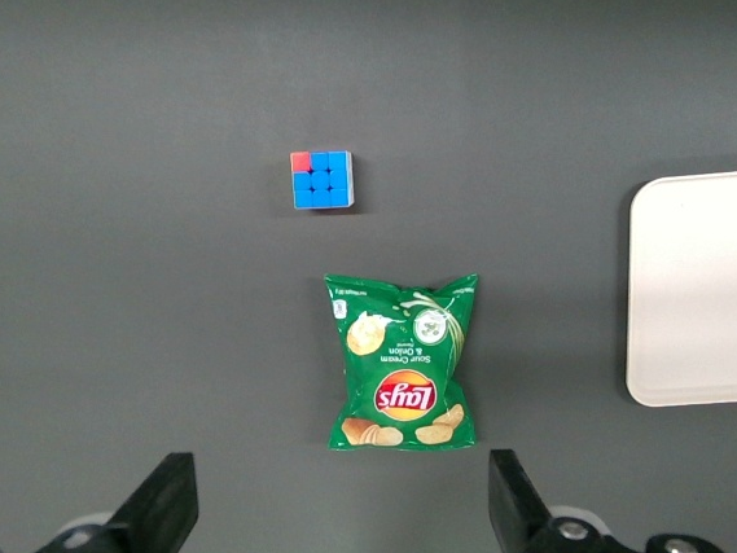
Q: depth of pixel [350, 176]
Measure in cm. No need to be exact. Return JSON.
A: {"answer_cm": 52}
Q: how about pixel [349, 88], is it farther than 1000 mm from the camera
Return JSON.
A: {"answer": false}
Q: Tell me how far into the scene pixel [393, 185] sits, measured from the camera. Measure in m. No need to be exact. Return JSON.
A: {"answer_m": 0.55}
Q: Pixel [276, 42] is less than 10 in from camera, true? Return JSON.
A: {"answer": false}
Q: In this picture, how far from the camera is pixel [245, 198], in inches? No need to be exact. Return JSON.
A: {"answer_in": 22}
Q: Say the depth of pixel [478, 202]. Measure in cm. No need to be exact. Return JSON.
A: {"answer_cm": 55}
